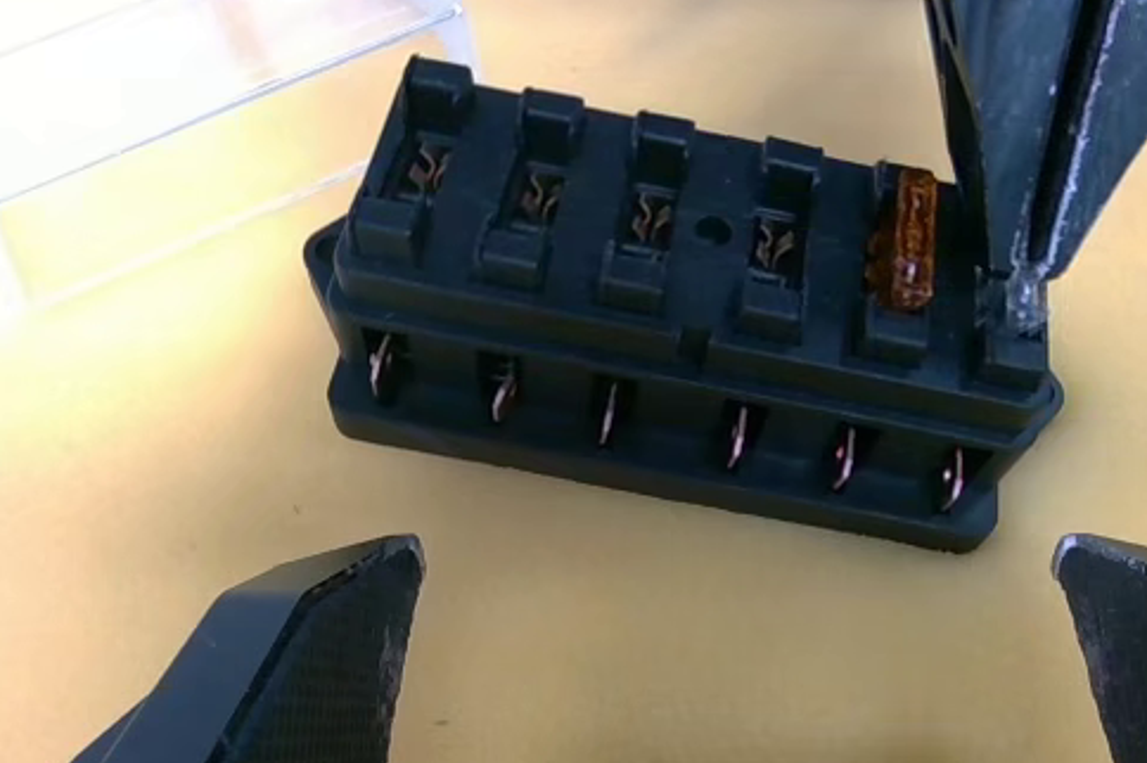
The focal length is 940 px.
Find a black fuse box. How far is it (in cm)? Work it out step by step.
Pixel: (648, 304)
Edge pixels: (385, 126), (1067, 256)
Apparent span = sqrt((1067 - 385)^2 + (256 - 126)^2) = 694 px
Real span: about 8.4 cm
Depth = focal length * real span / apparent span = 940 * 8.4 / 694 = 11.4 cm
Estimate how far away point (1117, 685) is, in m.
0.09
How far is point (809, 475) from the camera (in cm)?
12.6
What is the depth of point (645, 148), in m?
0.12
